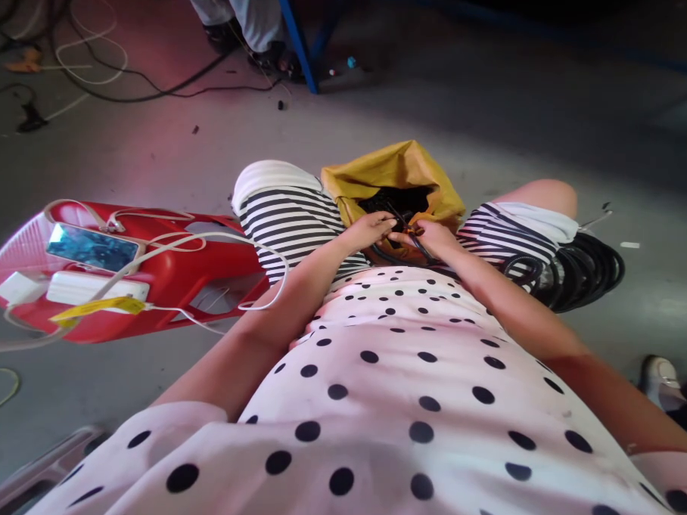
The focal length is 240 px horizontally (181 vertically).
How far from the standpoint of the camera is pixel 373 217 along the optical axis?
424mm

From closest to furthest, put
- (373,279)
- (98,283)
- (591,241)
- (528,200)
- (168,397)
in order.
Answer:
1. (168,397)
2. (373,279)
3. (528,200)
4. (98,283)
5. (591,241)

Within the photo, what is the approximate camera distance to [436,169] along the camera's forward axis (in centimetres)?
60.1

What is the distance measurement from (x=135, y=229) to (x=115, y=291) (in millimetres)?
148

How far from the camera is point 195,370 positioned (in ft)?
0.770

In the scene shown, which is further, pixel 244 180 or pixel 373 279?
pixel 244 180

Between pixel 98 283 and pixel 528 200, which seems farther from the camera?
pixel 98 283

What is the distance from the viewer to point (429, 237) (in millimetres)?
401

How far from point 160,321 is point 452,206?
2.497 ft

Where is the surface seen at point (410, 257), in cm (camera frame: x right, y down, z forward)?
(18.4, -0.2, 63.5)

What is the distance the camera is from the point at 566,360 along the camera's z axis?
0.233 meters

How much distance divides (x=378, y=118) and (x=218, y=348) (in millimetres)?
1063

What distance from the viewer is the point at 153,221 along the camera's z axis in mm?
525

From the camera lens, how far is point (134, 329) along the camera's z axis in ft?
1.637

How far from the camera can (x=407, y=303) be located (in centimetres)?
29.8

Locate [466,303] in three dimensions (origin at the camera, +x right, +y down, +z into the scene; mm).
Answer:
(164, 81, 303)

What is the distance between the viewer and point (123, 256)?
444 mm

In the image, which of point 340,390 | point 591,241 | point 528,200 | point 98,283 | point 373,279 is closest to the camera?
point 340,390

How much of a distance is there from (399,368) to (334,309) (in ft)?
0.560

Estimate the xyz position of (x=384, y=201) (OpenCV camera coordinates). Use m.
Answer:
(0.141, -0.248, 0.785)

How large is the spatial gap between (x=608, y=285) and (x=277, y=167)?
4.128ft

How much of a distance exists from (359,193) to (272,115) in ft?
1.925
